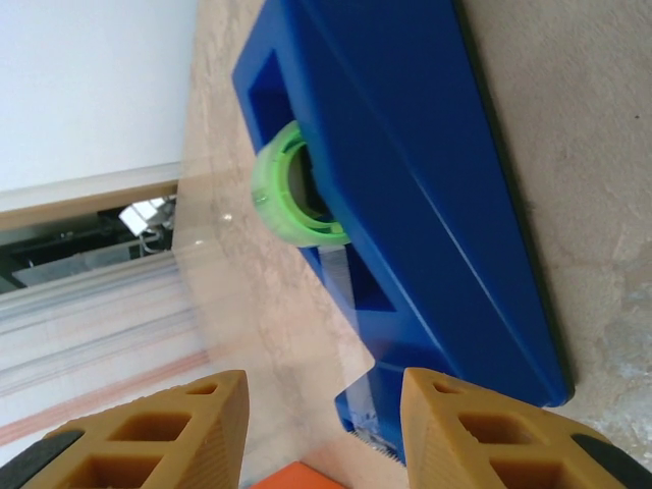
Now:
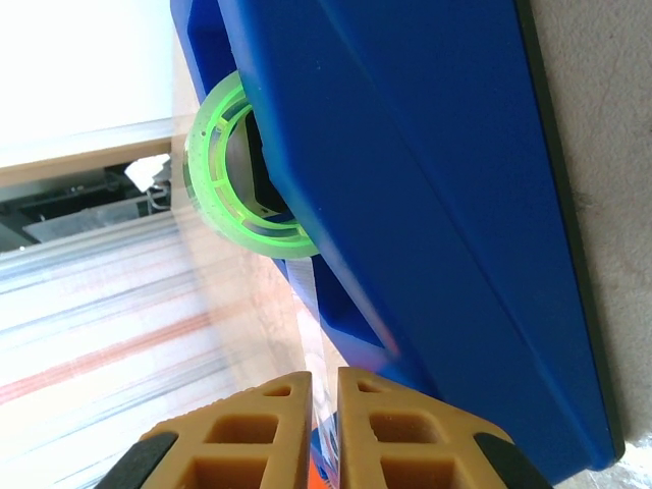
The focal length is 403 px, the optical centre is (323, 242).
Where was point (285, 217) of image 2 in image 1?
[326, 218]
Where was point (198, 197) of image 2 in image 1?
[267, 203]
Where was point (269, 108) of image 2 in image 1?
[320, 143]
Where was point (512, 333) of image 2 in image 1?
[485, 297]
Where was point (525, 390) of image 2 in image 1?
[497, 340]
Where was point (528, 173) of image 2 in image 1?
[489, 187]
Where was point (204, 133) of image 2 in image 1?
[274, 160]
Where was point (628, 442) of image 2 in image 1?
[577, 385]
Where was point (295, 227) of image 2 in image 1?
[331, 226]
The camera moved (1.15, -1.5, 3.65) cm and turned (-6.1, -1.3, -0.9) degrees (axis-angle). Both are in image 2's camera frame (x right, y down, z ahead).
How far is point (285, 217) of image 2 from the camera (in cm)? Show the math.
In image 1: (326, 218)
Lens distortion: small
Without the rotation = (326, 218) rotated by (6.1, 1.3, 0.9) degrees = (336, 175)
Shift in x = 336 − 285 = 51 px
Pixels from centre = 336 − 323 = 13 px
Depth = (focal length × move right − pixels from centre × move ahead) ÷ shift = (403 × 1.15 − 13 × 3.65) ÷ 51 = (463.45 − 47.45) ÷ 51 = 416 ÷ 51 = 8.2 cm
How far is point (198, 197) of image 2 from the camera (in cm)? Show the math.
In image 1: (267, 203)
Lens distortion: small
Without the rotation = (267, 203) rotated by (6.1, 1.3, 0.9) degrees = (276, 158)
Shift in x = 276 − 198 = 78 px
Pixels from centre = 276 − 323 = -47 px
Depth = (focal length × move right − pixels from centre × move ahead) ÷ shift = (403 × 1.15 − (-47) × 3.65) ÷ 78 = (463.45 − (-171.55)) ÷ 78 = 635 ÷ 78 = 8.1 cm
